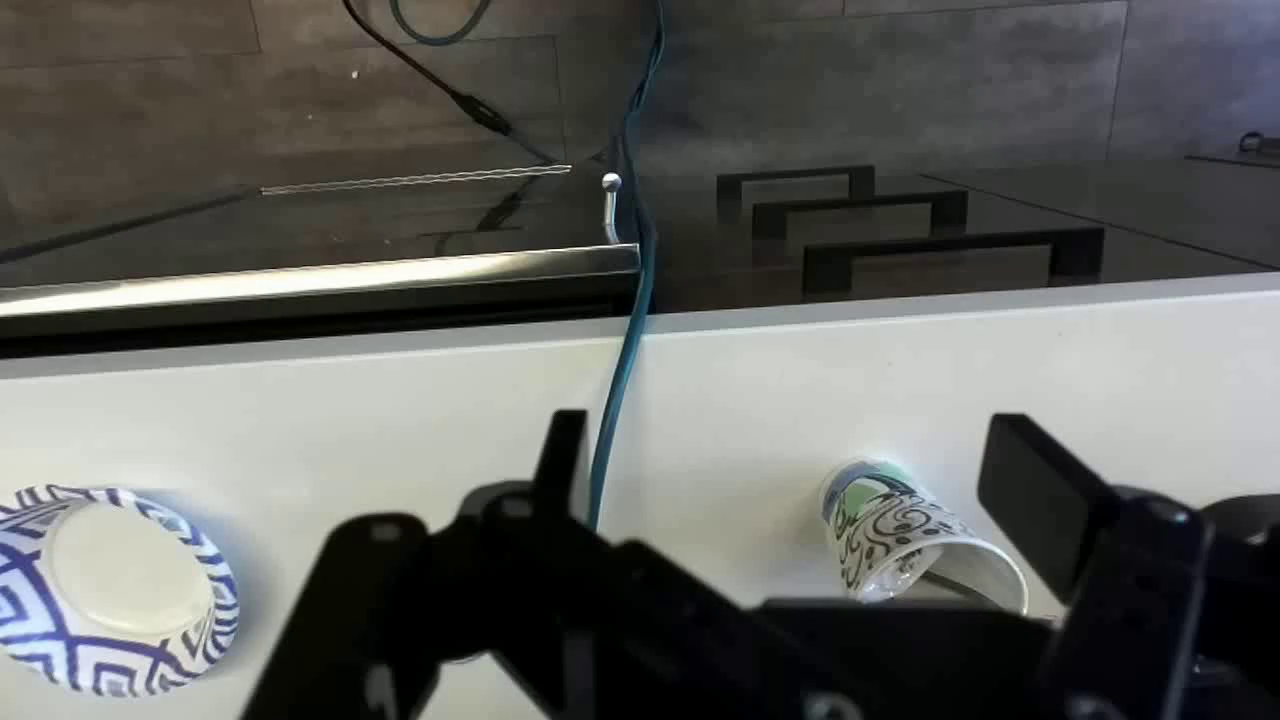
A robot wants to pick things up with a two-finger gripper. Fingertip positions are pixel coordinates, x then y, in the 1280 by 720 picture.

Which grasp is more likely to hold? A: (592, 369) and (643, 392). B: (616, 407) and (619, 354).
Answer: A

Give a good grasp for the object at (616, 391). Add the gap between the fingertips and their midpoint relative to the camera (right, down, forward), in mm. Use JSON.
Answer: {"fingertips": [[590, 383], [639, 395]], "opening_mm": 30, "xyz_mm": [-17, 15, 425]}

